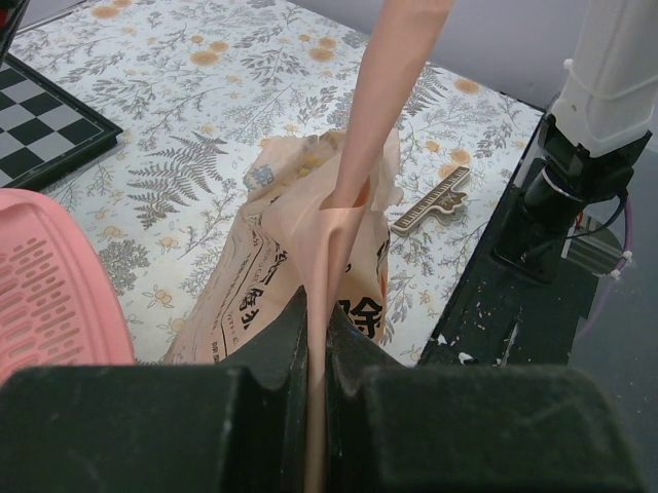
farther from camera (the point at (x=496, y=121) vs the bag seen at (x=257, y=297)):
the point at (x=496, y=121)
estimated depth of the point at (x=120, y=255):
393 mm
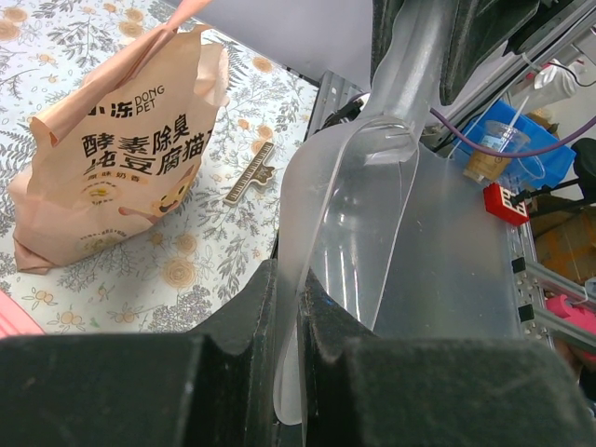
farther from camera (the tan printed bag seen at (x=113, y=168) vs the point at (x=132, y=250)):
the point at (x=132, y=250)
estimated depth of the point at (x=84, y=191):
321 mm
